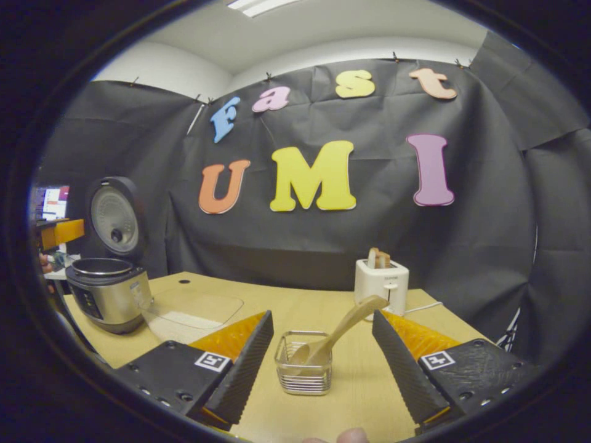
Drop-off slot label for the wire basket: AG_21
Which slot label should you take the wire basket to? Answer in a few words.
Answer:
AG_21
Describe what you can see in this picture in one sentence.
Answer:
A gripper's two jaws reach over a light wooden table holding a wire basket with a wooden utensil, a white toaster with bread and an open rice cooker, in front of a black backdrop with colourful letters.
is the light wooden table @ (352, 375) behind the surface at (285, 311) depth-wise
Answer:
No.
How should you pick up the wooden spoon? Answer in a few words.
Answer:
Grip the handle gently and lift.
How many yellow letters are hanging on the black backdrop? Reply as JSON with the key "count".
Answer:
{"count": 2}
